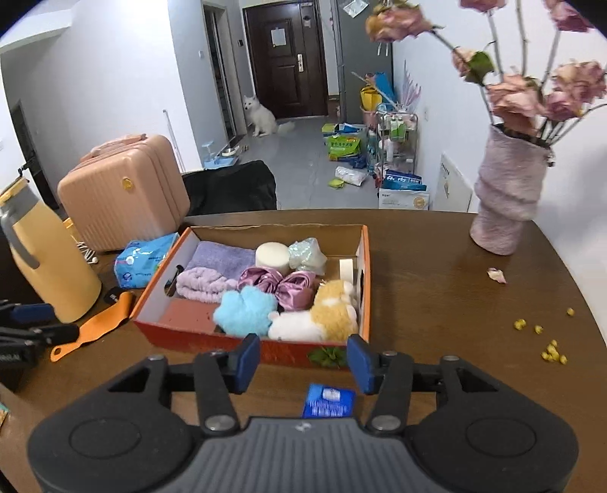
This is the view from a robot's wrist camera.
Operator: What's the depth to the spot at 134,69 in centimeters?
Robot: 181.1
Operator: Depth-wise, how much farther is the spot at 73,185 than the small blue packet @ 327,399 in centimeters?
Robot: 15.6
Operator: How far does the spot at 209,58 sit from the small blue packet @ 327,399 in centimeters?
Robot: 356.8
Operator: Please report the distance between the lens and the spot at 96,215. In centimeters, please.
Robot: 50.6
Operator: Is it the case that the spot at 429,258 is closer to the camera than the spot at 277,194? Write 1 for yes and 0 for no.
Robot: 1
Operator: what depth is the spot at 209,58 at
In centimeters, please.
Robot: 241.7
